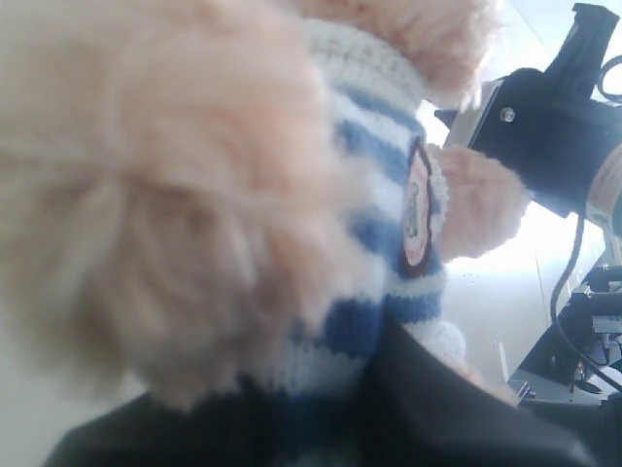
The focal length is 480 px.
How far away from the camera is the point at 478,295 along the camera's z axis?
62.3 centimetres

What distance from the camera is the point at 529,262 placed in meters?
0.85

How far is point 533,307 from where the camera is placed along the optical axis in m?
0.82

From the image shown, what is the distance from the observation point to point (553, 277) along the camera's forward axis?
3.228 ft

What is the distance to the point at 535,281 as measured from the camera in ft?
2.84

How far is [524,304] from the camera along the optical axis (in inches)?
30.81

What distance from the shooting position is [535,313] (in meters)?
0.82

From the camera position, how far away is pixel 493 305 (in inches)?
25.95
